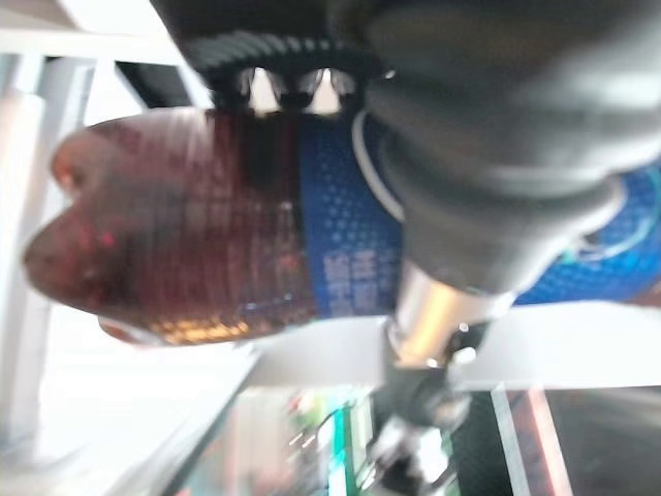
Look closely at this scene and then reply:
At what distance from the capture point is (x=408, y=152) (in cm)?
6.1

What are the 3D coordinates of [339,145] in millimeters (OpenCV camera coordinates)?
(0, -34, 90)

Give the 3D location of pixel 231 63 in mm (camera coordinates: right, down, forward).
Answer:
(-25, -47, 76)

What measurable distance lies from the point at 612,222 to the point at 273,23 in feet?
0.336

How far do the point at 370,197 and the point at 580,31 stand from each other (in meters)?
0.055

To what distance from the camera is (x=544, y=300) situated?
10.8cm

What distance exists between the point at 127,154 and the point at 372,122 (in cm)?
6.9

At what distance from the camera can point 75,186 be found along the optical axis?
87 millimetres

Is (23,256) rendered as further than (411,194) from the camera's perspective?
Yes

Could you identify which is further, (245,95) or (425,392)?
(425,392)

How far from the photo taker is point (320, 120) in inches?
3.59

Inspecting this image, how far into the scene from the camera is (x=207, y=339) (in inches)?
3.92

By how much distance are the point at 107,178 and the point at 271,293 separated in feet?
0.178

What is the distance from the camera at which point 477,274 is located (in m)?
0.069

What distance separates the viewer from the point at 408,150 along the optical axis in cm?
6.1

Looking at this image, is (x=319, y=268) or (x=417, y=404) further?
(x=417, y=404)

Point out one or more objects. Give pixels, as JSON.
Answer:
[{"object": "cola bottle", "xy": [218, 238]}]

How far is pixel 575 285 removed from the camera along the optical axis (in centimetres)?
10.3
